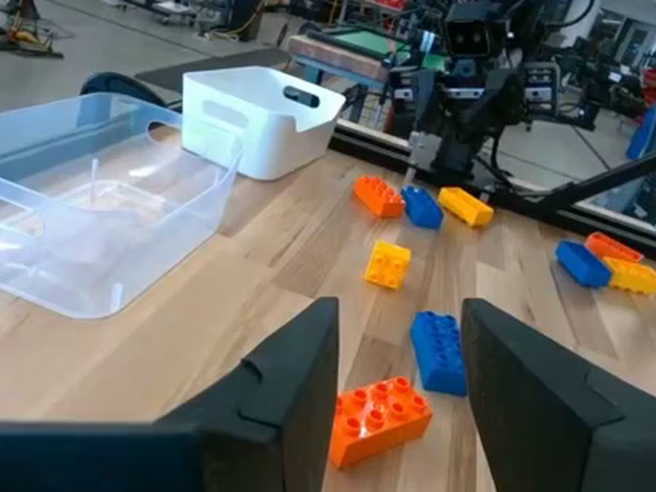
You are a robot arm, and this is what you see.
[request] Which of these two is further from the camera: the orange block seen at column 379, row 419, the blue block seen at column 438, row 351?
[reply] The blue block is deeper.
[request] The surface at column 259, row 194 is how far from the camera? No need to be exact.
[reply] About 543 millimetres.
[request] Estimate depth: the surface at column 148, row 233. No need to be exact.
[reply] It's about 328 millimetres away.
[request] Looking at this photo, what's the depth of the surface at column 337, row 282? No need to be exact.
[reply] Somewhere near 429 millimetres.
